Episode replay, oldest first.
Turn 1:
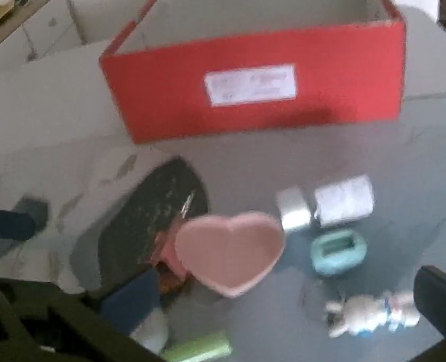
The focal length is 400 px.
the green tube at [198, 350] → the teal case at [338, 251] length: 109 millimetres
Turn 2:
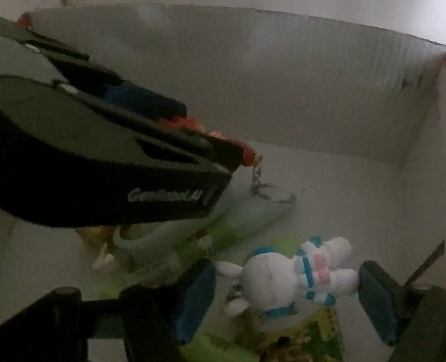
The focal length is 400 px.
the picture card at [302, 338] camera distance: 160 millimetres
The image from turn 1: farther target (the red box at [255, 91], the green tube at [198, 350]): the red box
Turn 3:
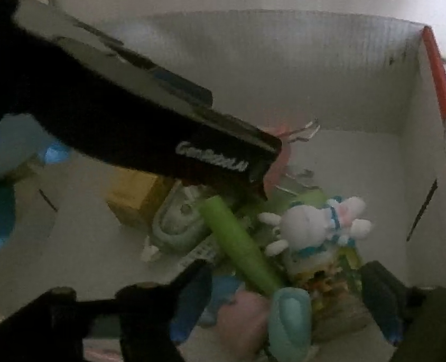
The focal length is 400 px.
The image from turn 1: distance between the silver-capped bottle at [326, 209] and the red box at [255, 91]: 137 millimetres
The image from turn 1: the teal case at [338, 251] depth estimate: 243 millimetres
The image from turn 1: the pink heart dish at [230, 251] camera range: 254 millimetres
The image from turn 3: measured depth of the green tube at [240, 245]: 221 millimetres
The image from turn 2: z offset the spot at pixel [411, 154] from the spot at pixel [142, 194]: 136 millimetres
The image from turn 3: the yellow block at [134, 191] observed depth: 255 millimetres
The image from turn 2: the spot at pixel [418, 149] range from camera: 218 millimetres
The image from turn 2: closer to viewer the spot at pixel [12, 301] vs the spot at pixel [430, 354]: the spot at pixel [430, 354]
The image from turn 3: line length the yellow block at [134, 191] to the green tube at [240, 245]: 82 millimetres
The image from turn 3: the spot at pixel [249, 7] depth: 1000 millimetres
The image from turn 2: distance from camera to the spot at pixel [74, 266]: 235 millimetres
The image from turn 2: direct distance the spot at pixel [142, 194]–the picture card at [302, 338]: 104 millimetres
